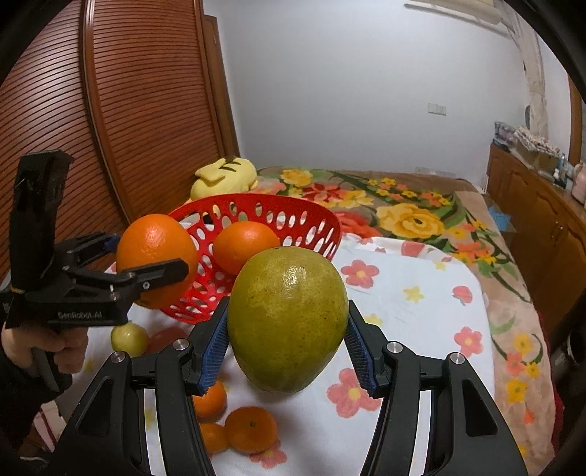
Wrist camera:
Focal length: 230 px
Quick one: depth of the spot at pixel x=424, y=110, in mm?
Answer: Estimated at 1400 mm.
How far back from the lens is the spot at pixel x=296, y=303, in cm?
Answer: It's 8.2 cm away.
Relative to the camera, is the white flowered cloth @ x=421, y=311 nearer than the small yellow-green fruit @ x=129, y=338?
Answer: no
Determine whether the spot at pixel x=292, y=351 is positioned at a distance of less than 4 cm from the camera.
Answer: no
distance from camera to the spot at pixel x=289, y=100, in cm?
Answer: About 177.8 cm from the camera.
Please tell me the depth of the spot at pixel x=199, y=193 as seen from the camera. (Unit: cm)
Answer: That's 98.9 cm.
